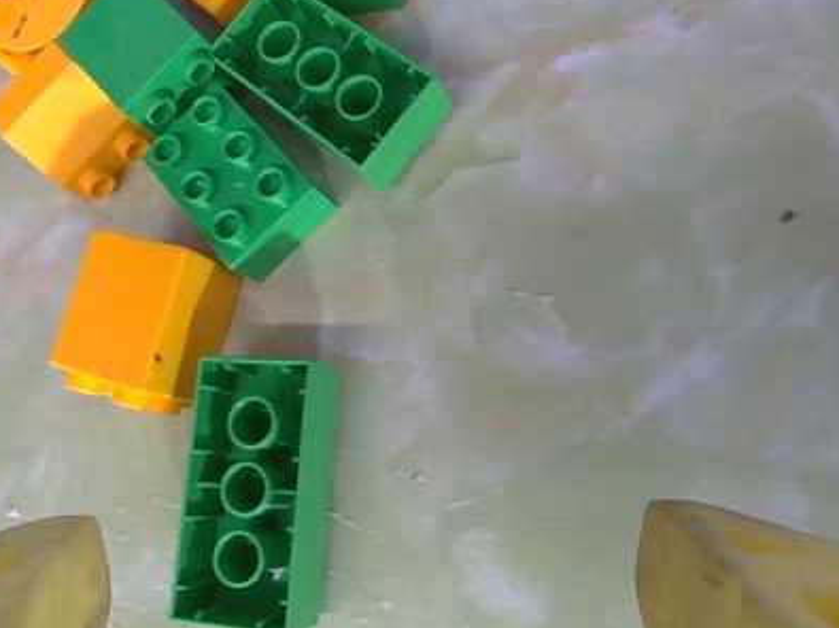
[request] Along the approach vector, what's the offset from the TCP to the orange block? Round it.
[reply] 0.11 meters along the approach axis.
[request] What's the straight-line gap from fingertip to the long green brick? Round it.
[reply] The long green brick is 0.12 meters away.
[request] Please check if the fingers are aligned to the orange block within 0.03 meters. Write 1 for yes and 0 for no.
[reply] 0
